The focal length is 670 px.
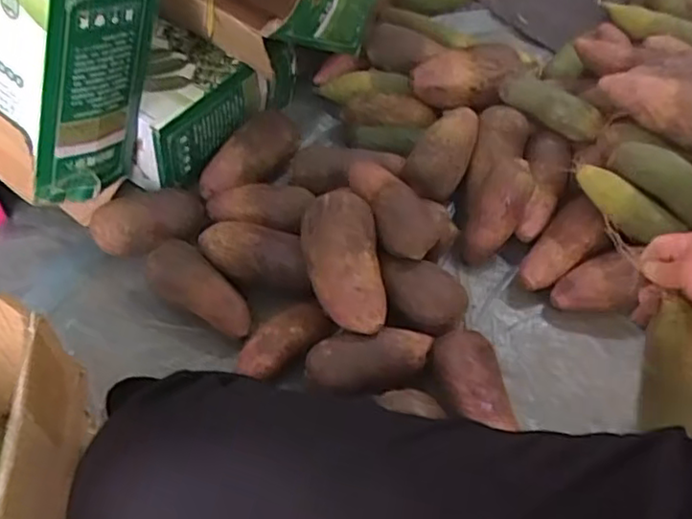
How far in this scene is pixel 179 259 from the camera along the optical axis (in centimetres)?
77.9

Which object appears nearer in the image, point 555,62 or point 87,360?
point 87,360

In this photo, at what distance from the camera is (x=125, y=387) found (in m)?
0.718

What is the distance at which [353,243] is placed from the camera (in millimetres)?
743

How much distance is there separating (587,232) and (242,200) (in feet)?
1.448

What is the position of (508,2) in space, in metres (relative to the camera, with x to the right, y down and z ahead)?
(0.311, -0.492, 1.273)

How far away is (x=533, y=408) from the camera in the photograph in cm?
76.6

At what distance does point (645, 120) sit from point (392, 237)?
35.4 centimetres

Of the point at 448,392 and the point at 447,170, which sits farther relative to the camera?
the point at 447,170

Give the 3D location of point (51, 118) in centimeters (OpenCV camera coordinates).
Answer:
(-30.7, -14.7, 69.3)

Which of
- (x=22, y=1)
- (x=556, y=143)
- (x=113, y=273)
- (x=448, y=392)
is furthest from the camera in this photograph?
(x=556, y=143)

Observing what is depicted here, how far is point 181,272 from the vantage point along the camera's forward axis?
0.762 meters

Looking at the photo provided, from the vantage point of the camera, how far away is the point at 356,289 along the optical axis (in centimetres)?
71.9

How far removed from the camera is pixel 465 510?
0.923ft

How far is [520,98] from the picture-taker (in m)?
0.932

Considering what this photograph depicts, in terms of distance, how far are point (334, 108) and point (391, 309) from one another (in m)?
0.408

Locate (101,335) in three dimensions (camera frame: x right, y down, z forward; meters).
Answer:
(-0.287, 0.089, 0.779)

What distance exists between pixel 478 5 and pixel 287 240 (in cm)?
75.1

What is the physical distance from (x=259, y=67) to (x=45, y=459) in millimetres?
621

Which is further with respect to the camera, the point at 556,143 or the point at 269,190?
the point at 556,143

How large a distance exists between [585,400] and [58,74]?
67.3 cm

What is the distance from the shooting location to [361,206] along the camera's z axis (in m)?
0.763

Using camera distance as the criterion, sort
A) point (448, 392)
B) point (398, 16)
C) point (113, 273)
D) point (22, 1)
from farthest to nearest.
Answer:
point (398, 16) → point (113, 273) → point (448, 392) → point (22, 1)
